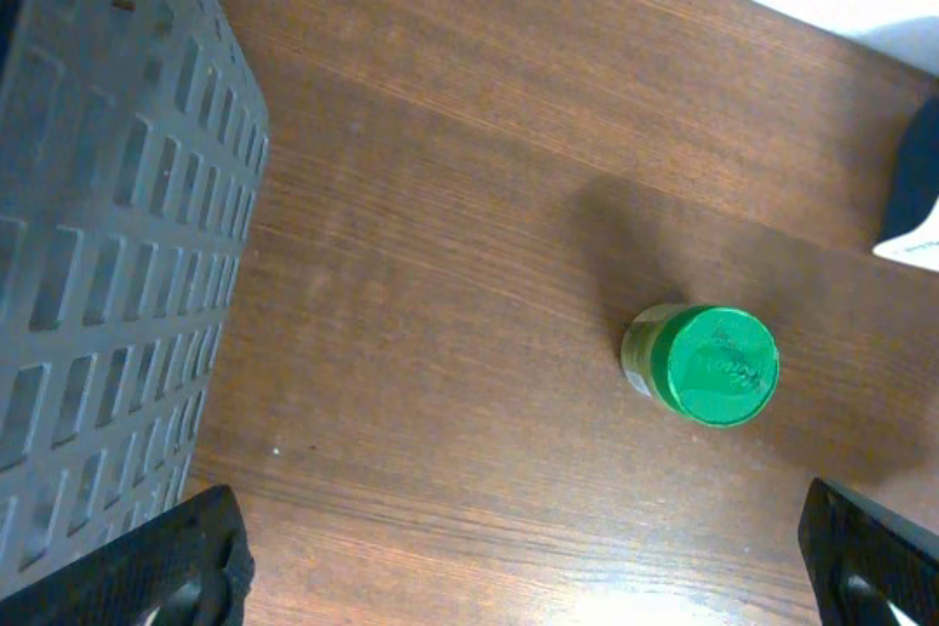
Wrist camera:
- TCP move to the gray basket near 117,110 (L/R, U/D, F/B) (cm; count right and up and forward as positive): -11.4, 5.5, 9.5
